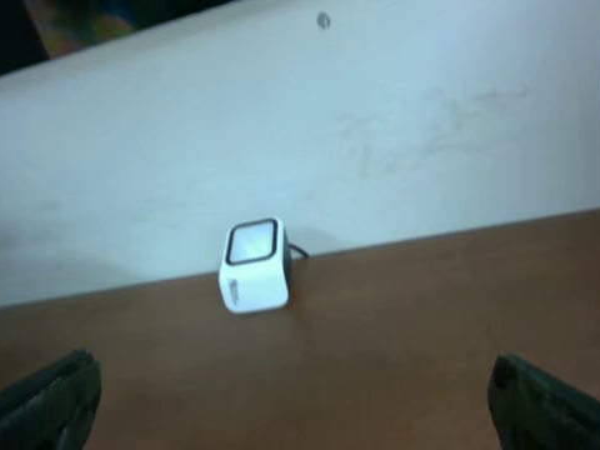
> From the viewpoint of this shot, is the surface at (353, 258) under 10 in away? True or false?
False.
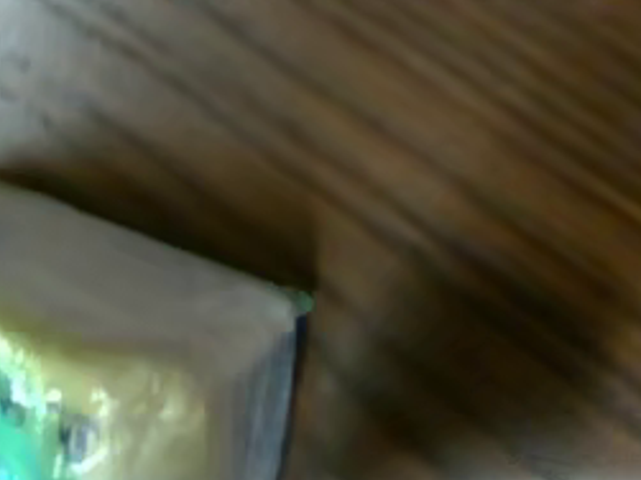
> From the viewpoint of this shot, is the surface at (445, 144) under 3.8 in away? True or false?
True.
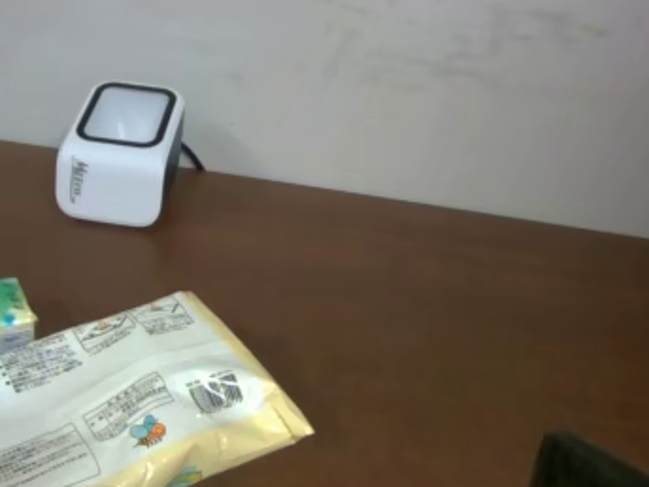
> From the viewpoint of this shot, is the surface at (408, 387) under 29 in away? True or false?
True.
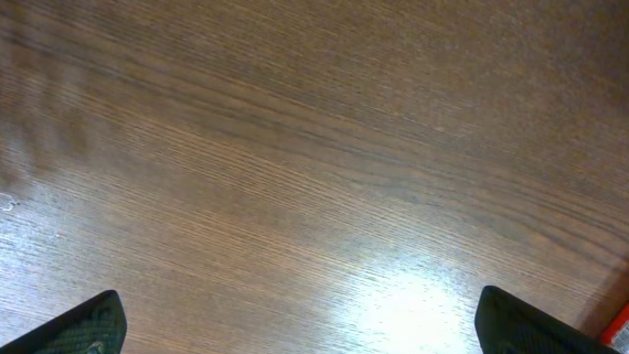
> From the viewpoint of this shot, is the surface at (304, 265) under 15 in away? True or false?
True.
